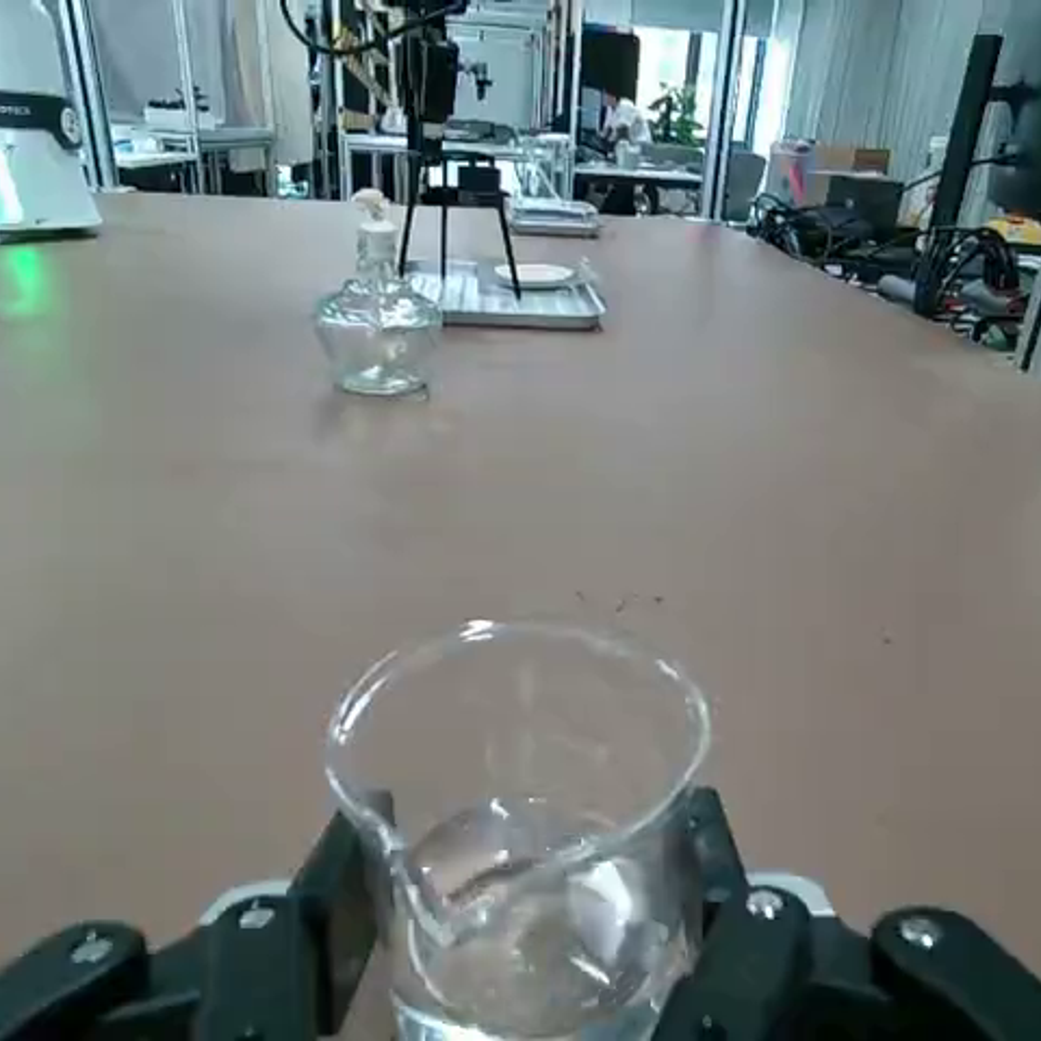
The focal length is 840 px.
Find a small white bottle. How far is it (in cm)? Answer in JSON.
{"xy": [376, 326], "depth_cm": 48.6}
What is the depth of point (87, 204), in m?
1.001
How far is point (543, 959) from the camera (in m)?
0.149
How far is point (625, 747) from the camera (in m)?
0.238
